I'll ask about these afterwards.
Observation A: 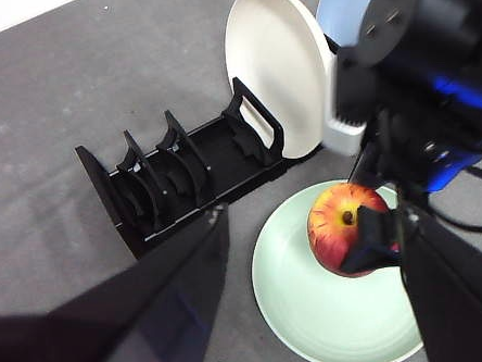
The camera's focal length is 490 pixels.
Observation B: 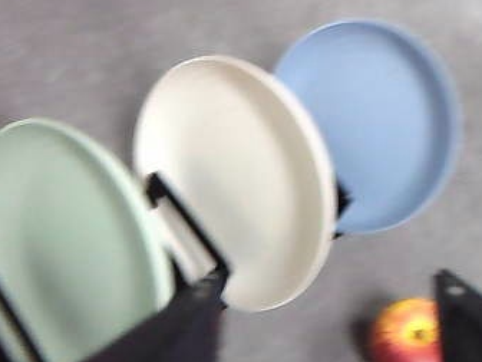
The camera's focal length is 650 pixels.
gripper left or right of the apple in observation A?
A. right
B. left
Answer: B
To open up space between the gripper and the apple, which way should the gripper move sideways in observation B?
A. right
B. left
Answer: B
